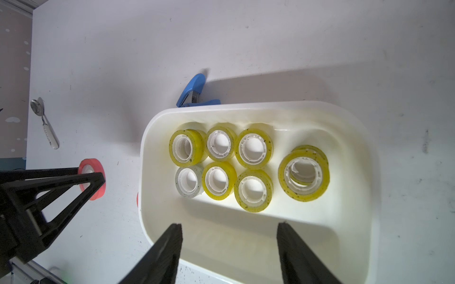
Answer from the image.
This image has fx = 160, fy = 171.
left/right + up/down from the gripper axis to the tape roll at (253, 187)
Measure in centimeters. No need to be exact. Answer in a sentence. The alignment correction needed for the tape roll at (253, 187) in gripper coordinates is 3 cm to the right and 6 cm down.
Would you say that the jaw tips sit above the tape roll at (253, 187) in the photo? No.
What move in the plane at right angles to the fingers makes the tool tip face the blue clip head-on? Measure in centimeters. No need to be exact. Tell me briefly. Roughly 6 cm to the left and 3 cm up.
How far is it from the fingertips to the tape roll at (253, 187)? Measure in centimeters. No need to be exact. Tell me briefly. roughly 13 cm
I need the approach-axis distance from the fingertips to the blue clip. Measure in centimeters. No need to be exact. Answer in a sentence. The blue clip is 18 cm ahead.
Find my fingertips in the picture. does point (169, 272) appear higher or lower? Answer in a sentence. Point (169, 272) is lower in the picture.
